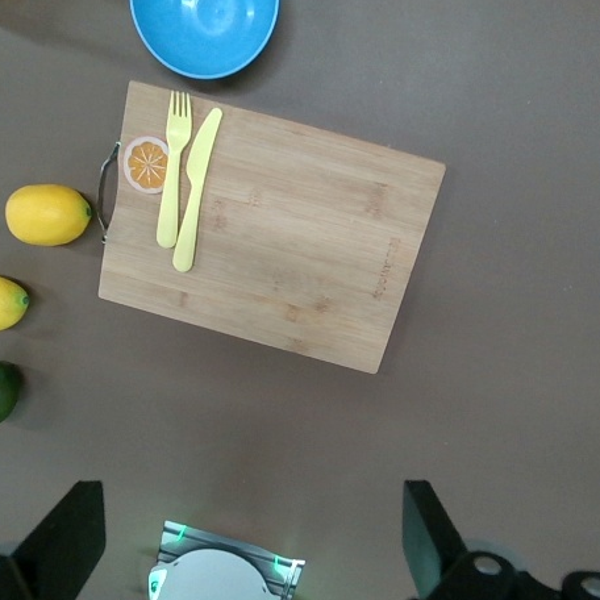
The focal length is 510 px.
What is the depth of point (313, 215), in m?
0.531
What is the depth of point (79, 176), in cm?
55.3
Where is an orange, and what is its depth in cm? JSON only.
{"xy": [146, 154], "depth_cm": 52.6}
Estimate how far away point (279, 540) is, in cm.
66.7
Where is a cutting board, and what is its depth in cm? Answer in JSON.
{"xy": [316, 215], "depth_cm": 53.1}
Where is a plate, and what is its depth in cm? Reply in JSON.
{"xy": [205, 26], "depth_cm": 49.2}
